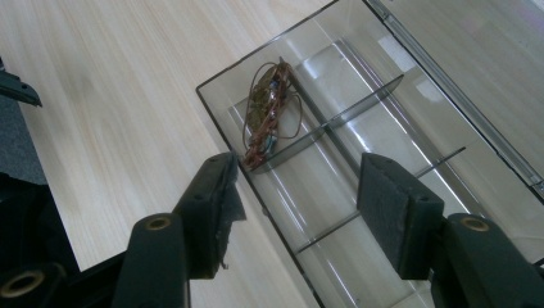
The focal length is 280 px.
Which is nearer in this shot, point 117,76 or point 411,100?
point 411,100

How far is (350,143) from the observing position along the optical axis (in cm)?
20.1

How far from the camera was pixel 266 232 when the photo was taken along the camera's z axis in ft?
0.649

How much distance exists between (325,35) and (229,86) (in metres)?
0.082

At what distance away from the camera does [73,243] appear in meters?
0.218

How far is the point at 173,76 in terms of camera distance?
23.7 cm

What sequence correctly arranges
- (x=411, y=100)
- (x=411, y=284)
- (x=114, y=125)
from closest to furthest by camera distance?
(x=411, y=284), (x=411, y=100), (x=114, y=125)

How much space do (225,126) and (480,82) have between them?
7.51 inches

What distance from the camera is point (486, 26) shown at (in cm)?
20.8

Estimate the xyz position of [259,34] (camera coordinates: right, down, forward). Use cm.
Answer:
(-0.9, -10.2, 23.4)

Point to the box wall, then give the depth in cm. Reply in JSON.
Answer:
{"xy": [221, 118], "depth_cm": 22.1}

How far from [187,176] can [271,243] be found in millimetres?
82

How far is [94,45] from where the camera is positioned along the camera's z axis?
0.257 metres

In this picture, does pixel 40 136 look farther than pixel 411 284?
Yes

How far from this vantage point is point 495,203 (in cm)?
18.0

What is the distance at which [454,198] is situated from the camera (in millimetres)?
184

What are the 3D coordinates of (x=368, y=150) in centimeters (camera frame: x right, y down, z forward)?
(7.0, -0.3, 19.9)

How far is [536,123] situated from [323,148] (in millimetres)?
145
